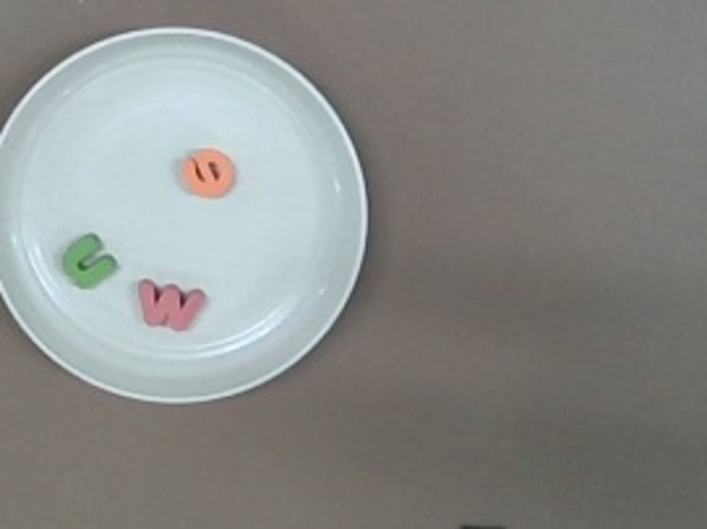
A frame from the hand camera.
Operator: Depth of the surface at x=679, y=74 from the viewer in metres? A rough figure will do.
Robot: 0.55 m
Operator: Is the surface at x=460, y=282 less than 0.2 m away from where the picture was taken? Return a boolean.
Robot: False
Operator: Distance of the surface at x=460, y=282 relative to the surface at x=356, y=272 in metres? A rough figure will do.
Robot: 0.07 m
Operator: Is the camera more than 0.3 m away from the surface at x=280, y=308? Return a boolean.
Robot: True
Operator: Quick one: depth of the surface at x=283, y=110 in metres? A rough figure will do.
Robot: 0.52 m
